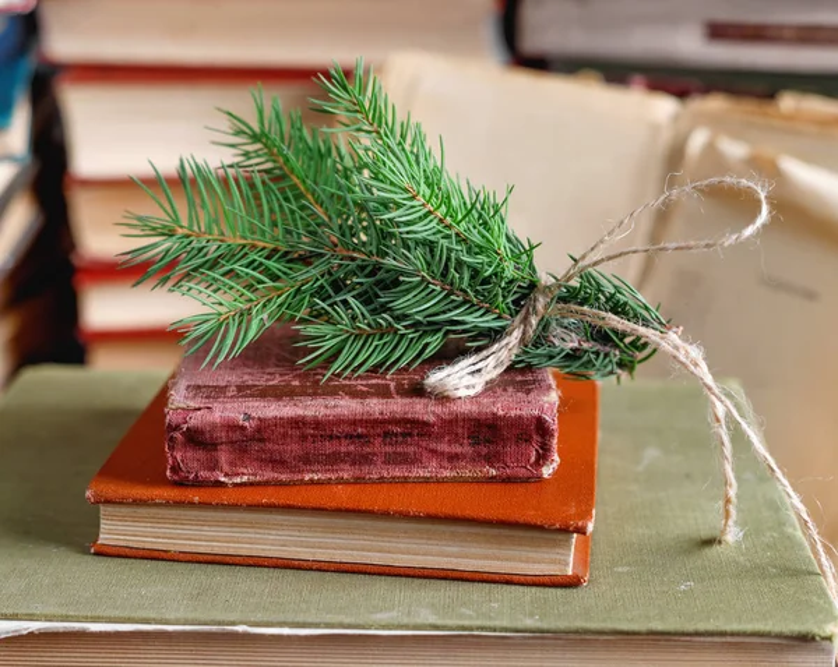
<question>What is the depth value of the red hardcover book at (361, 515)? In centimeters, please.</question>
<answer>Somewhere near 43.4 cm.</answer>
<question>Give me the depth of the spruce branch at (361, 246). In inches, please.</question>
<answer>18.2 in from the camera.</answer>
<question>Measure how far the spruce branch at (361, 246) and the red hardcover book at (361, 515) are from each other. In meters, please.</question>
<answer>Around 0.083 m, point to point.</answer>
